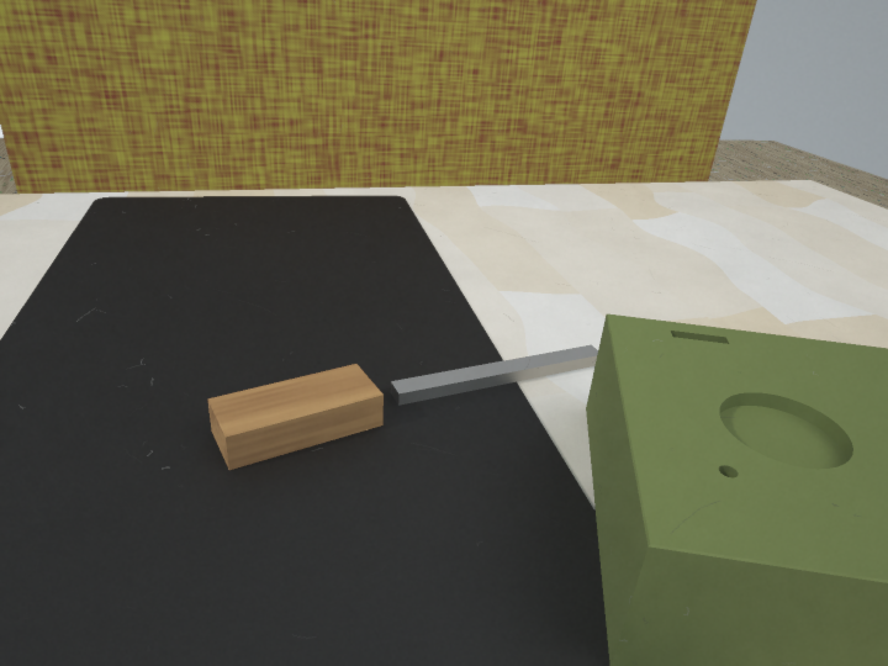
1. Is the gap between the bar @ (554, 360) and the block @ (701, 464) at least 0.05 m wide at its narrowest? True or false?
False.
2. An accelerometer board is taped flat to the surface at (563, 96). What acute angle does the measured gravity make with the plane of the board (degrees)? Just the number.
0
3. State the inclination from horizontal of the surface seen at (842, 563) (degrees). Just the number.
0
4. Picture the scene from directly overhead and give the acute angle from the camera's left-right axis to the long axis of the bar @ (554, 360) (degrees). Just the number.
24
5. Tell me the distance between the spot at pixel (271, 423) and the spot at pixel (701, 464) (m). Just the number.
0.15
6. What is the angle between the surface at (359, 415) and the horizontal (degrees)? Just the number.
90
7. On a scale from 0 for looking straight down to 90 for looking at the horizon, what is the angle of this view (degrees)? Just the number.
61
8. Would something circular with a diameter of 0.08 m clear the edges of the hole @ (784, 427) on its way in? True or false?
False.
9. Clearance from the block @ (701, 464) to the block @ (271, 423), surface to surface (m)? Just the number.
0.09
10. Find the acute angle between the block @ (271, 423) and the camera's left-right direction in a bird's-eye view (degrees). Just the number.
31
